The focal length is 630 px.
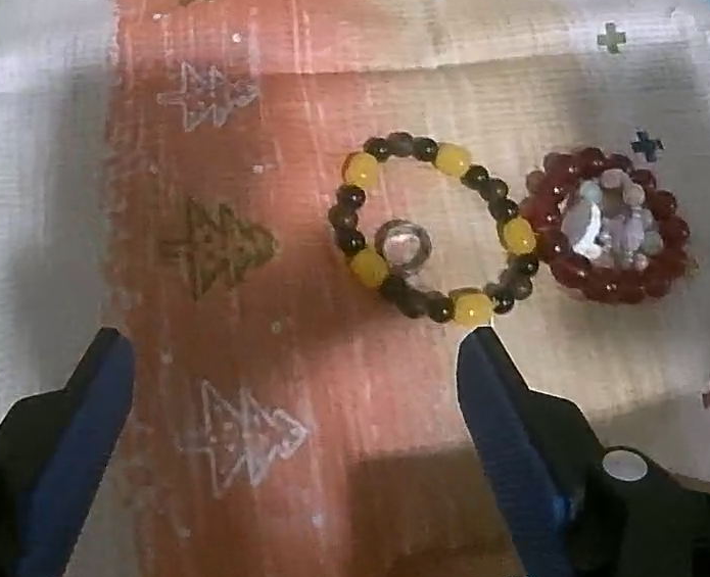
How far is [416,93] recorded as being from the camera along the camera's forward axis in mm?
254

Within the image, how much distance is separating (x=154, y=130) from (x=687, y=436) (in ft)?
0.811

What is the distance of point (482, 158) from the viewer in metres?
0.249

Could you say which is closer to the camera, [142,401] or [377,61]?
[142,401]

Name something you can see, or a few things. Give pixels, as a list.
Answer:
- red bracelet (606, 228)
- yellow bracelet (432, 233)

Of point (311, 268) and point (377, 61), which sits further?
point (377, 61)

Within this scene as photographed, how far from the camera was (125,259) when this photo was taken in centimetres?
21.8

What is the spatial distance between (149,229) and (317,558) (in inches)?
5.19

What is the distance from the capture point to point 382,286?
0.228m

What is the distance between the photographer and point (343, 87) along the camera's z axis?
252mm

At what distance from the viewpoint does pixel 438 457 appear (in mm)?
213

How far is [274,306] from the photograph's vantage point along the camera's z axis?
0.723 feet

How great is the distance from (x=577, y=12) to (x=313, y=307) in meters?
0.193

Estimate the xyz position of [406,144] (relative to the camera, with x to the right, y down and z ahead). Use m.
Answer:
(0.021, -0.057, 0.247)

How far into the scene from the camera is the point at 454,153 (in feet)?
0.813

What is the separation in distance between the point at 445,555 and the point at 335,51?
206mm

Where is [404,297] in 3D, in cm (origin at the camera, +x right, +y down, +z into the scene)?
(1.8, 0.3, 22.8)

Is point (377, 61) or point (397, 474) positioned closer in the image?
point (397, 474)
